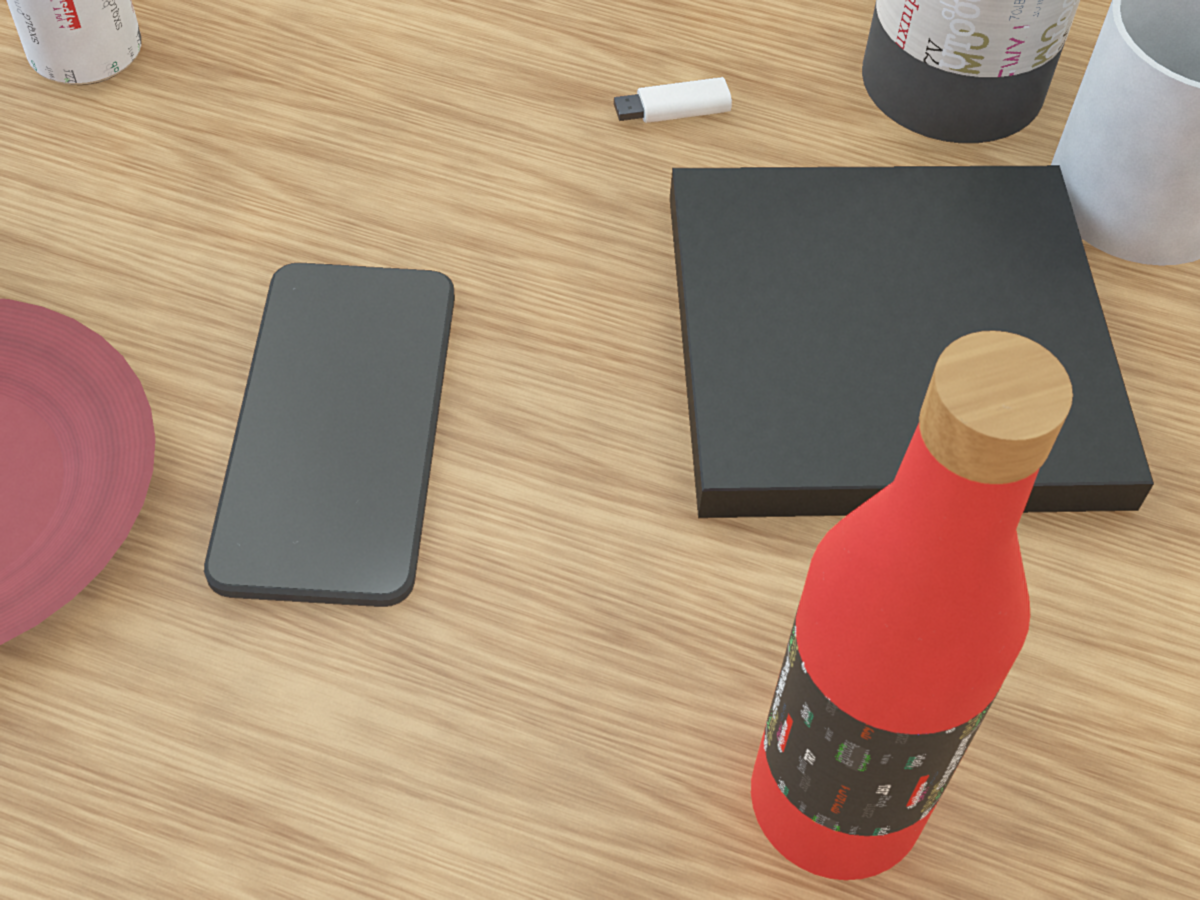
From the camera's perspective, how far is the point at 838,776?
1.460 feet

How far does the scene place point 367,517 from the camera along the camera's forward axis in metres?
0.573

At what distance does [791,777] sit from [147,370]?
1.033 feet

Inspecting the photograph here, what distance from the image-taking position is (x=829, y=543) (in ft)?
1.339

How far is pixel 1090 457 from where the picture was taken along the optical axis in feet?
1.914

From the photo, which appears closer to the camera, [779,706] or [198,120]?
[779,706]

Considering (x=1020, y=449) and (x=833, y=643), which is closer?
(x=1020, y=449)

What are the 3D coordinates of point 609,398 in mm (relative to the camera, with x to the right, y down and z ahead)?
(4, -21, 618)

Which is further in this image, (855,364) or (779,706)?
(855,364)

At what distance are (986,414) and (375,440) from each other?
1.029 ft

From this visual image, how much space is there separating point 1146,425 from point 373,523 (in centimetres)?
31.2

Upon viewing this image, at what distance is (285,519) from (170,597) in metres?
0.050

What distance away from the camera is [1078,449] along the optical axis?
0.585 meters

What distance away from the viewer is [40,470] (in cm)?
58.6

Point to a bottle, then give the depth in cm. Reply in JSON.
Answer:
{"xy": [910, 619], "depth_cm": 38.1}

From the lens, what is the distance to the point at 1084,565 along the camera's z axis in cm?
58.0

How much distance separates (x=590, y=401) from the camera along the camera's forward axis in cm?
61.7

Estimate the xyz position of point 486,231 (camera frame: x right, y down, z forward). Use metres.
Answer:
(-0.050, -0.096, 0.669)

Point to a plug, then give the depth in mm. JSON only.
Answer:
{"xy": [675, 101], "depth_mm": 706}
